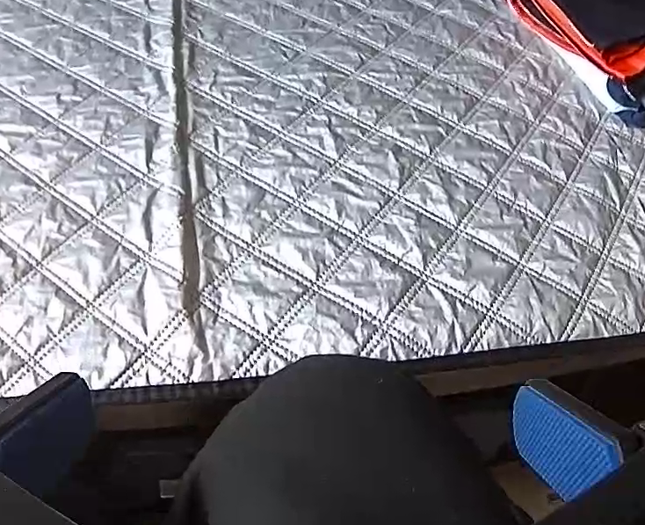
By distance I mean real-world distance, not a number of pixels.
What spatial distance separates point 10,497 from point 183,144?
423mm

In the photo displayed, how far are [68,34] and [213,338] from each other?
346 millimetres

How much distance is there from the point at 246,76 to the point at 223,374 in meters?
0.272

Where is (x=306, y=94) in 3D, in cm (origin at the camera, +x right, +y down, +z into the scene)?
(-1.3, -13.7, 52.5)

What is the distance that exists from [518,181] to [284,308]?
0.706ft

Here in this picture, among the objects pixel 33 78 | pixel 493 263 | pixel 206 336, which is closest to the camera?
pixel 206 336

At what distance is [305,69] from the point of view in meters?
0.544

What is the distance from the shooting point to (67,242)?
1.357ft

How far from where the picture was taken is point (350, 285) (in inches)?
16.45

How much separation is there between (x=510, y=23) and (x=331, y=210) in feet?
1.097

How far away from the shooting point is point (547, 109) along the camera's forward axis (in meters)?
0.549

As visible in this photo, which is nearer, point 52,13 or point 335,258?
point 335,258

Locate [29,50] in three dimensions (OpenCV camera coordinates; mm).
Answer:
(-265, -190, 532)

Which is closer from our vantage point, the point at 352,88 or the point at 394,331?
the point at 394,331

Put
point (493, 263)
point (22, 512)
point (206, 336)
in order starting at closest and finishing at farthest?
point (22, 512)
point (206, 336)
point (493, 263)

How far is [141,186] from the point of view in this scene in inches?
17.61

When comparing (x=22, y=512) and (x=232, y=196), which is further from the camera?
(x=232, y=196)

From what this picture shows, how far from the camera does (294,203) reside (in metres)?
0.453

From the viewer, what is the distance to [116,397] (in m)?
0.357

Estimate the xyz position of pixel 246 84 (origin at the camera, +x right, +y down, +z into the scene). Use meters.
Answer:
(-0.062, -0.145, 0.523)

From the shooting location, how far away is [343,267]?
0.425m

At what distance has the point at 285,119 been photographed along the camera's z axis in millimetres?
504

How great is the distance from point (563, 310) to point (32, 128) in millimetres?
416
